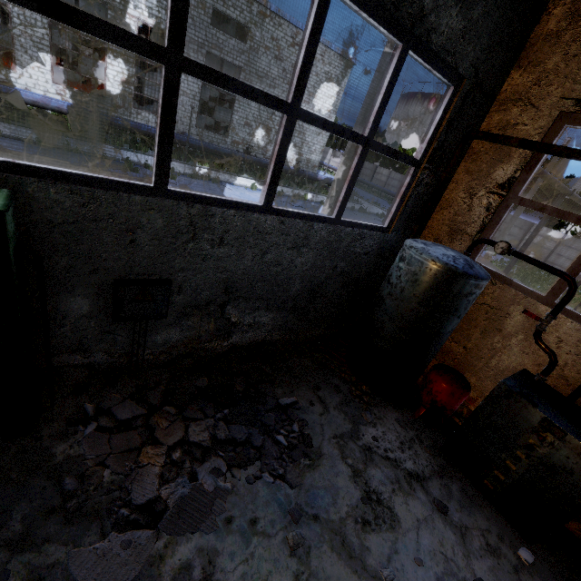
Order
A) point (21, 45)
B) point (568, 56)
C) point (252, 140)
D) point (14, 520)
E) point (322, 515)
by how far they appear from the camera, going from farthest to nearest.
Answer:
1. point (252, 140)
2. point (21, 45)
3. point (568, 56)
4. point (322, 515)
5. point (14, 520)

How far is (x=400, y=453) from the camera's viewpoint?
448cm

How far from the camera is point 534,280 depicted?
818 inches

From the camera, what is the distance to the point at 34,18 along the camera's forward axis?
16.6m

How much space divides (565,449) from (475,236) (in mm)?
3346

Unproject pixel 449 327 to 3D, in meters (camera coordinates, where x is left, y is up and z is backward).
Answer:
(-2.62, -0.60, -4.78)

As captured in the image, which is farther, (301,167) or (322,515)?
(301,167)

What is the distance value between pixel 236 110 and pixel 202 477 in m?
27.5

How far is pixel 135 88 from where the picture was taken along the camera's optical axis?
49.0 metres

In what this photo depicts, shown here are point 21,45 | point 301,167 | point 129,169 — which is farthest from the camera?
point 301,167

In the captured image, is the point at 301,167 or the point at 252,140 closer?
the point at 252,140

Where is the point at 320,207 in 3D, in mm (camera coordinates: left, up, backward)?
(-2082, 5862, -20500)

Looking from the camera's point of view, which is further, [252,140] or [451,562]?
[252,140]

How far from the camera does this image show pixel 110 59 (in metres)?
19.0

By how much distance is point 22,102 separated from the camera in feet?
49.7

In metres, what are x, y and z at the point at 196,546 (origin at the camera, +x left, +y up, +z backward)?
(0.91, -2.47, -2.80)

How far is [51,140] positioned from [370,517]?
18730mm

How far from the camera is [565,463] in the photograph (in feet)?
11.6

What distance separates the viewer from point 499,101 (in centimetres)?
486

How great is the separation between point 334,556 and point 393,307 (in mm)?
3376

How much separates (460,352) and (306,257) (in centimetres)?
347

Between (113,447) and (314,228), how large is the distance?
3790 millimetres

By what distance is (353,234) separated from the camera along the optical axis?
4.96 m
